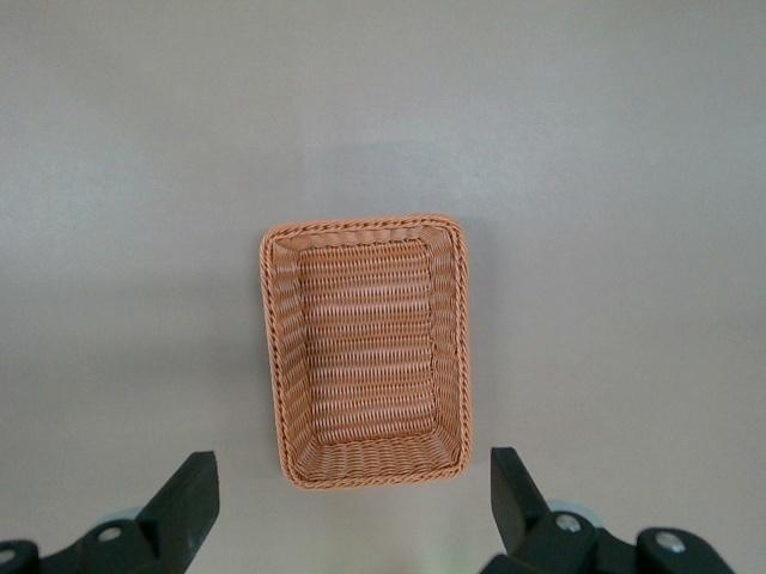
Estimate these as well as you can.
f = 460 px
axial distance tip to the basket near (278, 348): 39.9 cm
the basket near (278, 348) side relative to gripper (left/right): left
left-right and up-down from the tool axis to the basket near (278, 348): left: 11.7 cm, down: 6.0 cm
